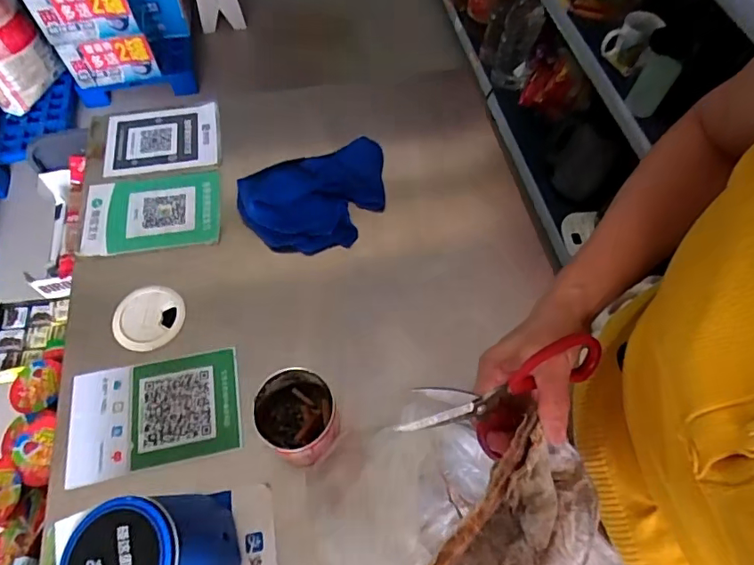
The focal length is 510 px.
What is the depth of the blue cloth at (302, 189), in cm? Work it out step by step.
Endpoints: (238, 213), (383, 166)
Real size: about 17.1 cm
Apparent size = sqrt((383 - 238)^2 + (213 - 166)^2) = 152 px
Depth = focal length * real size / apparent size = 510 * 17.1 / 152 = 57.4 cm
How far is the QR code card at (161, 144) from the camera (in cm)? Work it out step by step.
Endpoints: (104, 148), (220, 134)
Real size: about 14.4 cm
Apparent size = sqrt((220 - 104)^2 + (148 - 134)^2) = 117 px
Depth = focal length * real size / apparent size = 510 * 14.4 / 117 = 62.8 cm
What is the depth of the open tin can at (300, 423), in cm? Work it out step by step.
Endpoints: (297, 367), (297, 466)
Real size: about 8.3 cm
Apparent size = 466 - 367 = 99 px
Depth = focal length * real size / apparent size = 510 * 8.3 / 99 = 42.8 cm
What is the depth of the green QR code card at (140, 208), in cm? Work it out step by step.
Endpoints: (82, 223), (220, 207)
Real size: about 15.7 cm
Apparent size = sqrt((220 - 82)^2 + (223 - 207)^2) = 139 px
Depth = focal length * real size / apparent size = 510 * 15.7 / 139 = 57.6 cm
